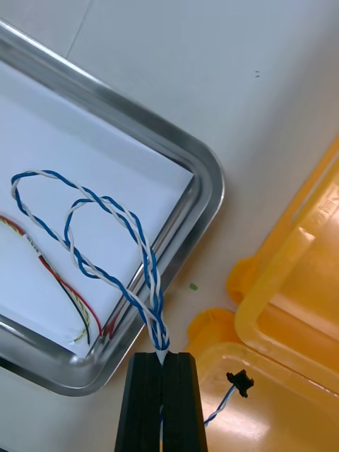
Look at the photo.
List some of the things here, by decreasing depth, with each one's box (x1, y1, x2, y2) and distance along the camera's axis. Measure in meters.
- yellow plastic bin: [186, 309, 339, 452], 0.293 m
- small green scrap: [189, 282, 198, 291], 0.265 m
- yellow plastic bin: [227, 139, 339, 394], 0.264 m
- metal tray: [0, 22, 224, 396], 0.260 m
- white paper sheet: [0, 63, 192, 357], 0.232 m

